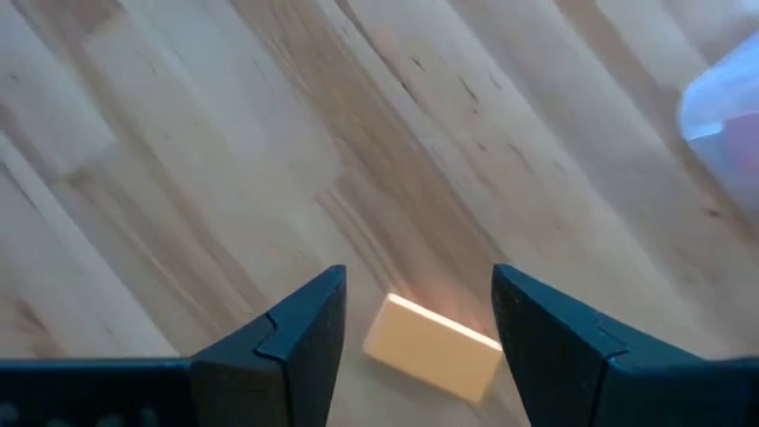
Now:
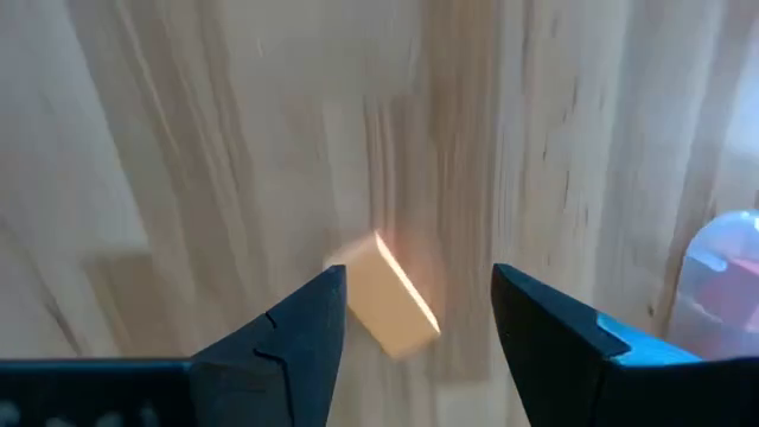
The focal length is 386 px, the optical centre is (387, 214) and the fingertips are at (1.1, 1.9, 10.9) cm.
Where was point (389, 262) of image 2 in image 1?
[418, 311]
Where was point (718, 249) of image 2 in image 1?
[708, 119]
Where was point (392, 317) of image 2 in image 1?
[449, 360]
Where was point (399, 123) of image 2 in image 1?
[351, 195]
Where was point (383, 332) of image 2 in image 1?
[443, 377]
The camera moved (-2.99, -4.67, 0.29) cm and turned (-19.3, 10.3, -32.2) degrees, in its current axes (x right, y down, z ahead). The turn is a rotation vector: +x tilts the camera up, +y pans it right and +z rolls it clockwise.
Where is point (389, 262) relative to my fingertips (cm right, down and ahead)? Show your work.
Same point in image 1: (418, 311)
Lens distortion: small
Corrected for the turn = (418, 311) rotated by (19.3, -10.3, 32.2) degrees = (331, 168)
Parallax in y = 168 - 262 = -94 px
Pixels from centre = 168 - 214 = -46 px
Depth = (focal length · move down - pixels from centre · move ahead) / parallax = (386 · (-4.67) - (-46) · 0.29) / (-94) = (-1802.62 - (-13.34)) / (-94) = -1789.28 / (-94) = 19.0 cm
Right of the camera = (x - centre x) · depth / focal length = (389 - 387) · 19.0 / 386 = 0.1 cm
Down from the camera = (y - centre y) · depth / focal length = (262 - 214) · 19.0 / 386 = 2.4 cm
From the fingertips = (right, down, depth) - fingertips = (0.1, 2.4, 19.0) - (1.1, 1.9, 10.9) = (-1.0, 0.5, 8.1) cm
Between the fingers? no
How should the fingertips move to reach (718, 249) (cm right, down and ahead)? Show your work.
Same point in image 1: (708, 119)
Lens distortion: small
Corrected for the turn = (708, 119) rotated by (19.3, -10.3, 32.2) degrees = (656, 161)
Parallax in y = 161 - 249 = -88 px
Pixels from centre = 161 - 214 = -53 px
Depth = (focal length · move down - pixels from centre · move ahead) / parallax = (386 · (-4.67) - (-53) · 0.29) / (-88) = (-1802.62 - (-15.37)) / (-88) = -1787.25 / (-88) = 20.3 cm
Right of the camera ≈ 17.6 cm
Down from the camera ≈ 1.9 cm
From the fingertips = (right, down, depth) - fingertips = (17.6, 1.9, 20.3) - (1.1, 1.9, 10.9) = (16.5, 0.0, 9.4) cm
Between the fingers? no
